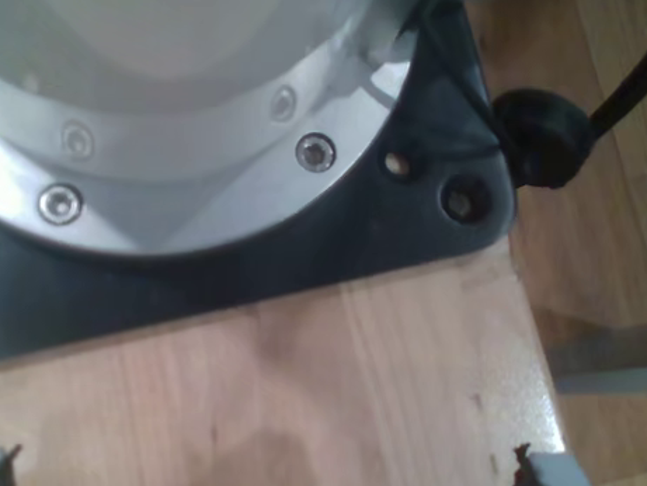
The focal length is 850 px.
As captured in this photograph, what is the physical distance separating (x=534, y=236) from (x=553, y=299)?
8.1 centimetres

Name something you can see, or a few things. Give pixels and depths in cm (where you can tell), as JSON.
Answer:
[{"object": "black cable", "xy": [635, 89]}, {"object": "black plate", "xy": [187, 285], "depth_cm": 18.2}]

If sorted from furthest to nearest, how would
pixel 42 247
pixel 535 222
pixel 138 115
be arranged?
pixel 535 222
pixel 42 247
pixel 138 115

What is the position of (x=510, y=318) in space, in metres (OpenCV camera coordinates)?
(0.043, 0.017, 0.198)

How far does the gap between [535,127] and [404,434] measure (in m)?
0.075

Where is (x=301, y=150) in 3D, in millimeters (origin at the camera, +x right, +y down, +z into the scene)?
(-5, -20, 182)

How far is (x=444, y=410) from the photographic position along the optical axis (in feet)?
0.631

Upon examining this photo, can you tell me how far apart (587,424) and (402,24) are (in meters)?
0.921

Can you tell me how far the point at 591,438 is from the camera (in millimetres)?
1014

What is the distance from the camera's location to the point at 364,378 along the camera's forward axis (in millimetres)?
190

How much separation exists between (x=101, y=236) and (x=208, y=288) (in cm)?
2.6

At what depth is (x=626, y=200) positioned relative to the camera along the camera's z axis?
1.114 meters

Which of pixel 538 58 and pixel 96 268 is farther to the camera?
pixel 538 58

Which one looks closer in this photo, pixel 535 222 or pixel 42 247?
pixel 42 247

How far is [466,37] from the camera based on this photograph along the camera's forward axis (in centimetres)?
20.1

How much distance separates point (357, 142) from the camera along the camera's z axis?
185 mm

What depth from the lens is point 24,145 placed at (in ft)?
0.541

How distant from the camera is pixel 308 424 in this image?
18.6 centimetres
